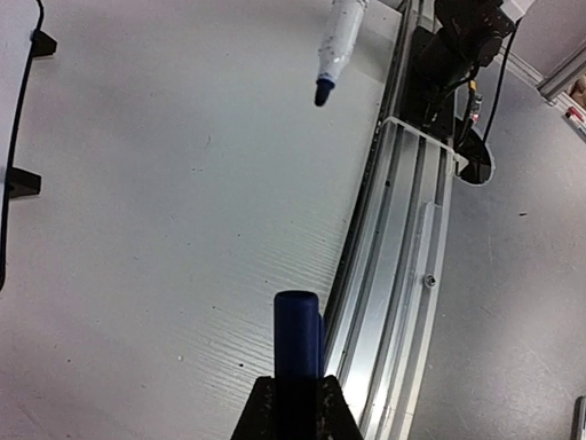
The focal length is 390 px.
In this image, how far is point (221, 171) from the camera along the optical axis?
1.103 ft

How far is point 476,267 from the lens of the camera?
1.219ft

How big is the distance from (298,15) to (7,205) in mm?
400

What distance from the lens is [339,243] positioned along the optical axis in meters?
0.347

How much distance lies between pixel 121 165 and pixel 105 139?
0.102 ft

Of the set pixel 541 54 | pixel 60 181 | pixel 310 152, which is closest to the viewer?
pixel 60 181

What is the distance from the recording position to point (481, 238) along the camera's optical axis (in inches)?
15.32

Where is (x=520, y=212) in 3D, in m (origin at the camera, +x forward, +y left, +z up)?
(0.429, -0.282, 0.005)

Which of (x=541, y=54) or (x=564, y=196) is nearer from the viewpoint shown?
(x=564, y=196)

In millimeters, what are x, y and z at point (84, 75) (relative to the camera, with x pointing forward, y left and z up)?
(325, 206, 138)

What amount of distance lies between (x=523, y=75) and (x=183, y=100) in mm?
582

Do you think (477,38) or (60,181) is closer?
(60,181)

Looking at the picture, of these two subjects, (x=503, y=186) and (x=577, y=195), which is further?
(x=577, y=195)

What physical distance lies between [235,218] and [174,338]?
111 mm

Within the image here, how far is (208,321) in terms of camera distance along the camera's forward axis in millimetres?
284

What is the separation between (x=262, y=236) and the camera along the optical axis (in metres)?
0.326

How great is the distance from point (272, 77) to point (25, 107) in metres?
0.256

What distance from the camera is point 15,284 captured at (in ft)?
0.795

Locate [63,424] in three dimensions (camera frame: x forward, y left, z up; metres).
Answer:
(0.219, 0.162, -0.147)

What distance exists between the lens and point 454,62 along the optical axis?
16.00 inches

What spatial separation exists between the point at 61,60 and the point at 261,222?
0.263 m

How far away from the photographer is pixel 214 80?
37.2 cm

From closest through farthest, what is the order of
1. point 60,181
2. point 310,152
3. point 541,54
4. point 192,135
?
point 60,181, point 192,135, point 310,152, point 541,54
